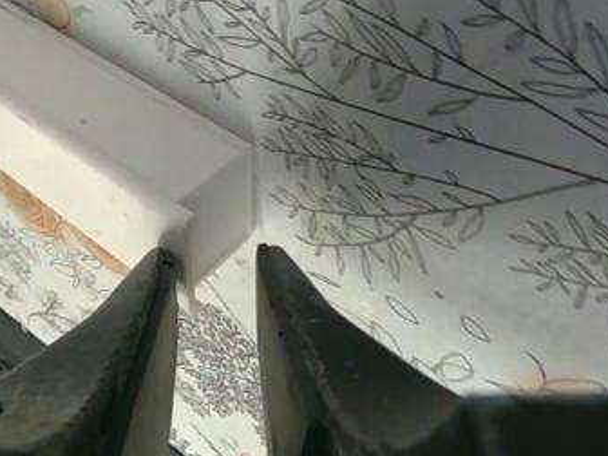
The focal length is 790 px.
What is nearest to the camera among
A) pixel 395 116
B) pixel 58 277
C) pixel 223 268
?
pixel 395 116

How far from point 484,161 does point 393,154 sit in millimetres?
16

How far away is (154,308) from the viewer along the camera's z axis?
0.361ft

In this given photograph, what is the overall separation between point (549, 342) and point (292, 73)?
0.200 ft

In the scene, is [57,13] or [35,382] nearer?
[35,382]

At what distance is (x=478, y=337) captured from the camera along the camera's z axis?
145 millimetres

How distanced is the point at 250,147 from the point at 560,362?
0.066m

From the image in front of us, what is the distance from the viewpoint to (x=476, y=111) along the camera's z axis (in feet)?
0.368

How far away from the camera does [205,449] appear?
0.287m

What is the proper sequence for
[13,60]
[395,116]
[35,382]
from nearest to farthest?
[35,382] < [395,116] < [13,60]

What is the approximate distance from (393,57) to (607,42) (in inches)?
1.23

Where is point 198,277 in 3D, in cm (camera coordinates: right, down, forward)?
(-2.1, 0.9, 15.0)

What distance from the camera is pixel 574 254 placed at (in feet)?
0.387

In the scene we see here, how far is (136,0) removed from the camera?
14.7 centimetres

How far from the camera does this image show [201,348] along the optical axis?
0.231 meters

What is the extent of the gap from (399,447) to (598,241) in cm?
8.0

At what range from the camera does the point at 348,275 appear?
159 mm

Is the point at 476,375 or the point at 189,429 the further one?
the point at 189,429

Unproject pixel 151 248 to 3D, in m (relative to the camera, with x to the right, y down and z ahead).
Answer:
(-0.029, 0.004, 0.146)

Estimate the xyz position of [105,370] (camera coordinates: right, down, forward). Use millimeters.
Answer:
(-22, 16, 85)

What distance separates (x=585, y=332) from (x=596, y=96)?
42 mm

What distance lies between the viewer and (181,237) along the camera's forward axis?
0.465ft

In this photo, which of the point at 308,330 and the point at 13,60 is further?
the point at 13,60
